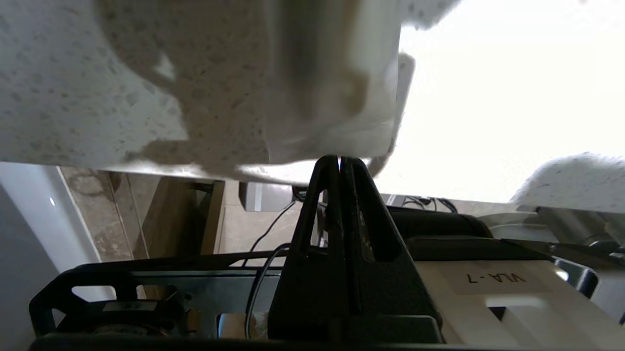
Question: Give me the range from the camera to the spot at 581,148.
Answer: About 16.8 cm.

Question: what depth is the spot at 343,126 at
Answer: About 11.6 cm.

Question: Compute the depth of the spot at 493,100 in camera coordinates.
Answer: About 14.3 cm.

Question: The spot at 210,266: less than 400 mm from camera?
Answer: Yes.

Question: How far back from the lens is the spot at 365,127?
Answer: About 11.7 cm.

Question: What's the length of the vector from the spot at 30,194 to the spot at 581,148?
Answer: About 62.7 cm.

